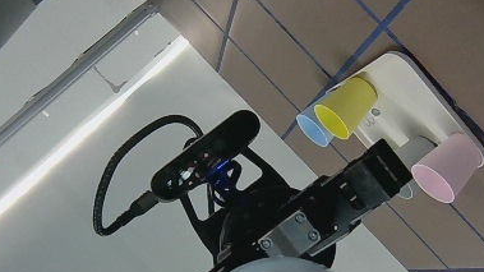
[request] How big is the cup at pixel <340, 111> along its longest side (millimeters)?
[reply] about 102 millimeters
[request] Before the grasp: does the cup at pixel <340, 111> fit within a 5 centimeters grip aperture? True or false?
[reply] false
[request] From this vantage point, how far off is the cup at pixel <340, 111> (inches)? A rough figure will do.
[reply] about 38 inches
